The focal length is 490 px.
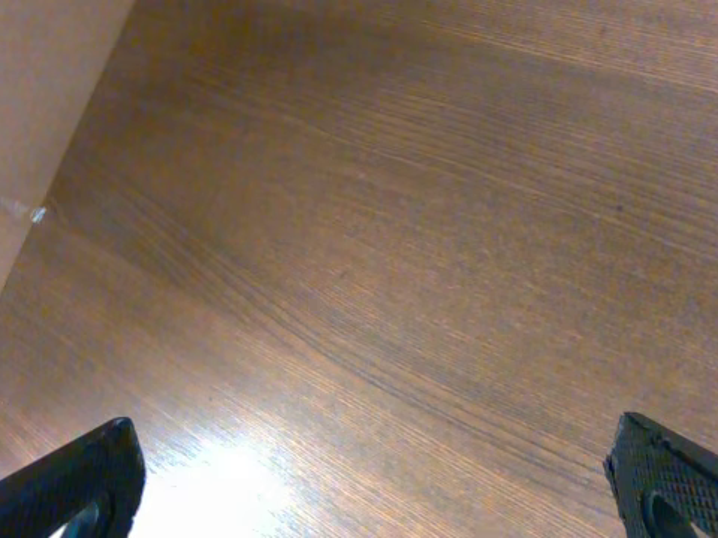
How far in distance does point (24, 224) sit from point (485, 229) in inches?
19.41

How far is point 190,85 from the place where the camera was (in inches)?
19.28

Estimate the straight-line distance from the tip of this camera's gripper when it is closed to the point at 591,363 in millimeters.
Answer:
254

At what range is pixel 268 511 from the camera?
370 millimetres

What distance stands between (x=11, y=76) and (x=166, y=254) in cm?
23.5

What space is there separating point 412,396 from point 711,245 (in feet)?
0.707

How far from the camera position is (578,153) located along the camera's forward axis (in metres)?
0.330

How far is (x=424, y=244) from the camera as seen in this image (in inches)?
14.24

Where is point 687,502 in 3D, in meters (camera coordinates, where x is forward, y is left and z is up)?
(0.070, -0.050, -0.035)

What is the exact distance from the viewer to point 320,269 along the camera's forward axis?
391mm

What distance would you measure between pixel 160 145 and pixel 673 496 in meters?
0.509

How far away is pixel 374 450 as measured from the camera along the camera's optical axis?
0.346 meters

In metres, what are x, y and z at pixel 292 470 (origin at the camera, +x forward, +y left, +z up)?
(0.368, 0.050, -0.152)

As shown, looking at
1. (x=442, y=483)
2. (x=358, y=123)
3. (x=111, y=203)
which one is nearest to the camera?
(x=442, y=483)

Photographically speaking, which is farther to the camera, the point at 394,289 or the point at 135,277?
the point at 135,277

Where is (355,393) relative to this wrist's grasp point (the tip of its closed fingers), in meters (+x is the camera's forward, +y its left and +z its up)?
(0.265, 0.006, -0.058)

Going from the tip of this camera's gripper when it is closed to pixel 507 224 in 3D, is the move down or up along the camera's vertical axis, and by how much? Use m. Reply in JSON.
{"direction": "up", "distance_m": 0.065}

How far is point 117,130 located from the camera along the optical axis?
1.704 feet

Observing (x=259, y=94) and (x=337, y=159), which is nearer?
(x=337, y=159)

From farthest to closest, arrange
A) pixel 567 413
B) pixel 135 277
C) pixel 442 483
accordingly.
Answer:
pixel 135 277, pixel 442 483, pixel 567 413

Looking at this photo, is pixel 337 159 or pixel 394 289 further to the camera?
pixel 337 159

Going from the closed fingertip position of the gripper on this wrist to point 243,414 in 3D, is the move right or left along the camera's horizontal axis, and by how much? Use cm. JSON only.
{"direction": "left", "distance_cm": 9.6}

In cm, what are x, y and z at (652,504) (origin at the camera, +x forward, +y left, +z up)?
(7.9, -5.0, -4.0)

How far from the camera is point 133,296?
46.5 centimetres

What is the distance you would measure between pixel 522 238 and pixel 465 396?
11.6 cm

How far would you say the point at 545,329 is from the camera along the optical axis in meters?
0.317

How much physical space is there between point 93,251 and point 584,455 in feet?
1.554
